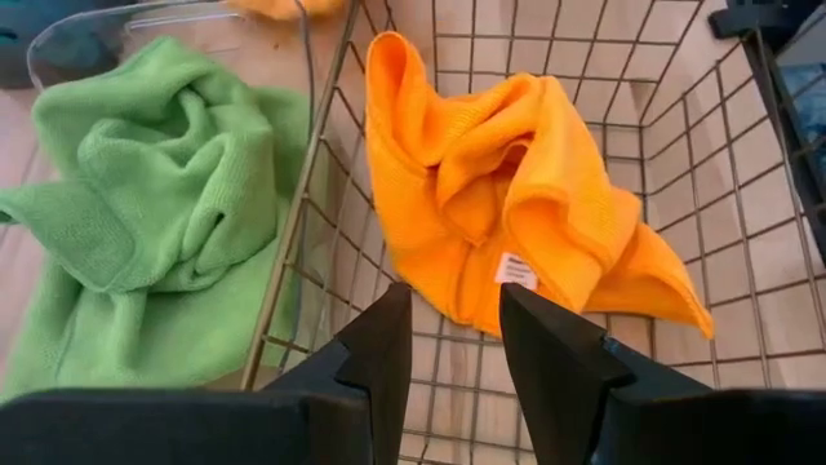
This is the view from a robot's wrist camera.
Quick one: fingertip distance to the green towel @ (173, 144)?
197 millimeters, roughly.
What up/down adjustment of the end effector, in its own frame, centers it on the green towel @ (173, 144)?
You'd move 26 millimeters up.
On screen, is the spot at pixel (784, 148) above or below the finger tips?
In the image, the spot at pixel (784, 148) is above the finger tips.
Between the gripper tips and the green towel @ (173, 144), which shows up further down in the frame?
In the frame, the gripper tips appear further down.
